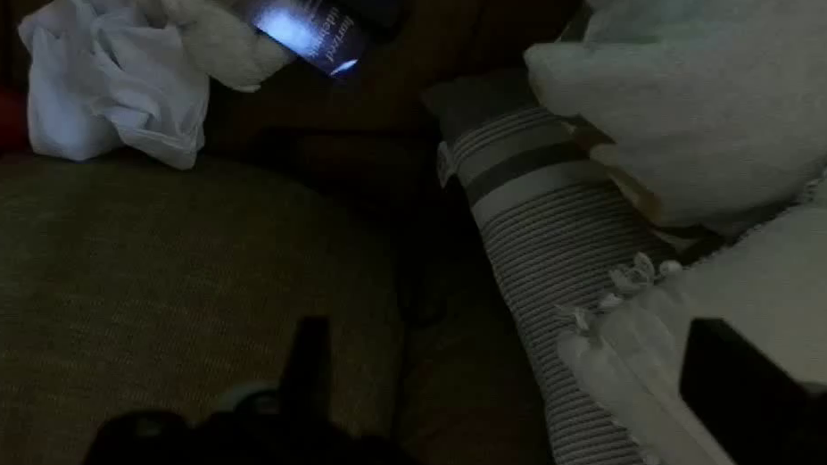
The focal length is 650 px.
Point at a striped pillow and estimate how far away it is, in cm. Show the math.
Pixel: (545, 244)
Endpoints: (505, 303), (662, 240)
Span in the image = sqrt((662 - 505)^2 + (303 - 240)^2) = 169 px
True span ≈ 15.9 cm
Depth = focal length * true span / span in the image = 650 * 15.9 / 169 = 61.2 cm
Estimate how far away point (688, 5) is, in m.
0.464
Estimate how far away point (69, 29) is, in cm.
72.3
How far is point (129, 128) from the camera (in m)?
0.703
